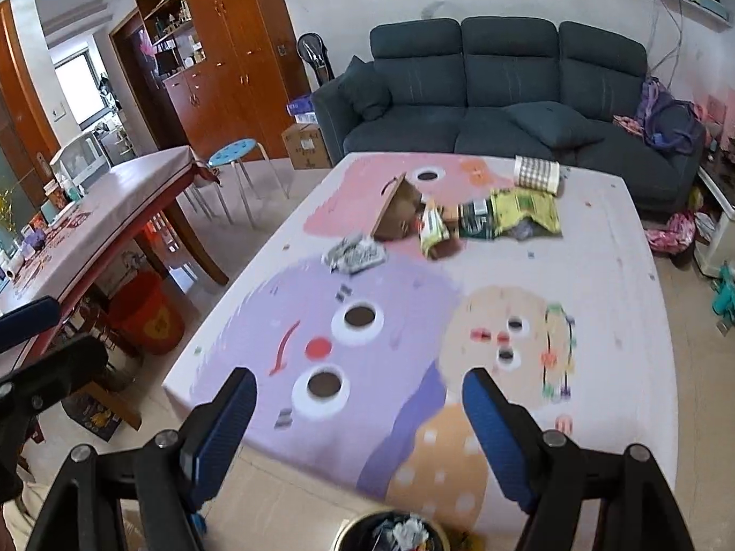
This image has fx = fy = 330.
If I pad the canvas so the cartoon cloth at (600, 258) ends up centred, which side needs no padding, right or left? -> left
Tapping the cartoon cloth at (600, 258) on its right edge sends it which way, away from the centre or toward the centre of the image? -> toward the centre
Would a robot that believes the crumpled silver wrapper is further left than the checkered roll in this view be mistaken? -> no
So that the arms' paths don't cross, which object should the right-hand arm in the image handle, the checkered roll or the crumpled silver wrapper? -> the checkered roll
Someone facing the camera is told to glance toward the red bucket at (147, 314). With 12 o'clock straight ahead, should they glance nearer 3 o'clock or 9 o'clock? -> 3 o'clock
